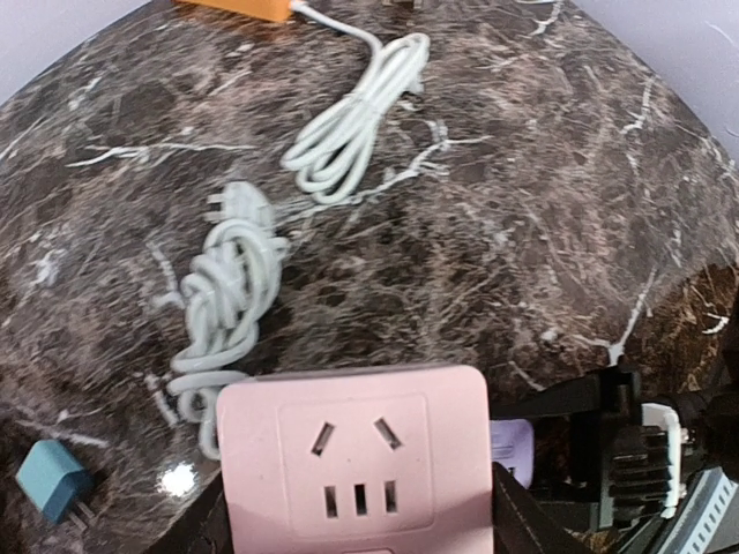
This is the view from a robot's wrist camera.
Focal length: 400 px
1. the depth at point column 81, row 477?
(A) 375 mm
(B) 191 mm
B
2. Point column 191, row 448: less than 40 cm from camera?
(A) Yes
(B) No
A
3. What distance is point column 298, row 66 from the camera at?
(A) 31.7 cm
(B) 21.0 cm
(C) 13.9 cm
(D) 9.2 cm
A
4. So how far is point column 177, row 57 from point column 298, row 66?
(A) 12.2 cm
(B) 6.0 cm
A
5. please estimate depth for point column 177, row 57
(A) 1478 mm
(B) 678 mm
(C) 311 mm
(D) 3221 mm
C
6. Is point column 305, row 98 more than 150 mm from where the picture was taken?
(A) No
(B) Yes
B
